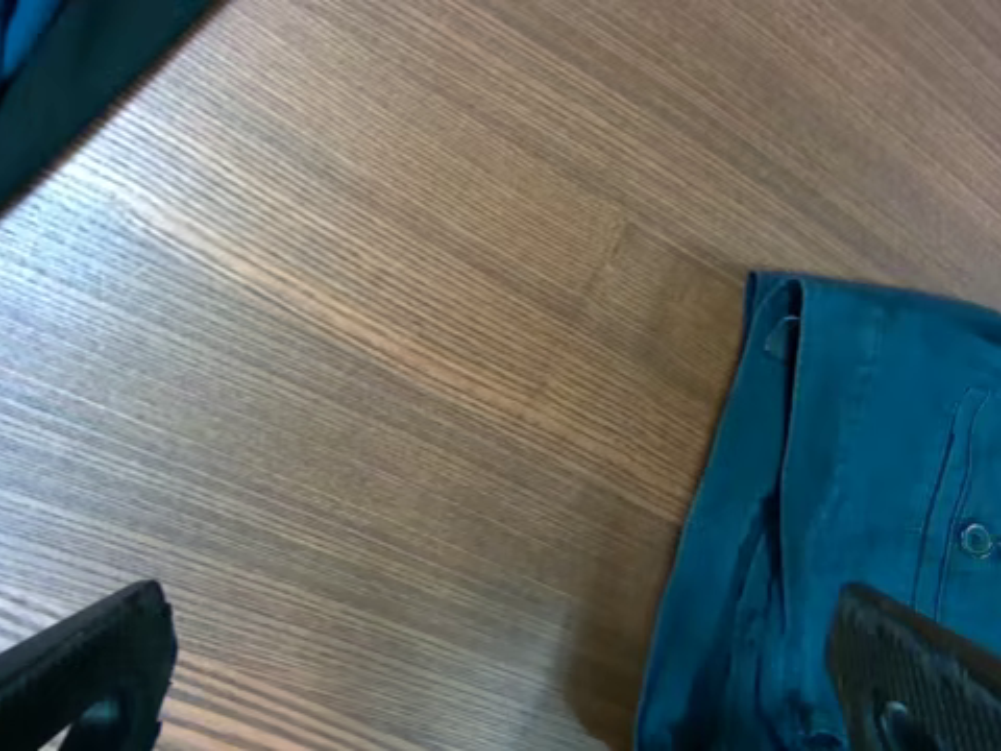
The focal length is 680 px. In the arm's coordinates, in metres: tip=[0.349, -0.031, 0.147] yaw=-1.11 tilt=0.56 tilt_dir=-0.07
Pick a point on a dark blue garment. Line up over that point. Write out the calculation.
Dark blue garment: pixel (937, 470)
Spot straight below the gripper: (368, 476)
Offset right in the image ≈ 0.242 m
Offset up in the image ≈ 0.000 m
Image right, in the arm's axes = (cos(yaw), sin(yaw)) = (cos(-1.11), sin(-1.11)) = (0.445, -0.896)
Image up, in the arm's axes = (-sin(yaw), cos(yaw)) = (0.896, 0.445)
Move = offset right × image right + offset up × image up = 0.242 × (0.445, -0.896) + 0.000 × (0.896, 0.445) = (0.108, -0.217) m
New position = tip + move = (0.349, -0.031) + (0.108, -0.217) = (0.457, -0.248) m
Distance to move = √(0.108² + (-0.217)²) = 0.242 m
Lined up before the move (within 0.02 m)? 0.242 ≥ 0.02, so no
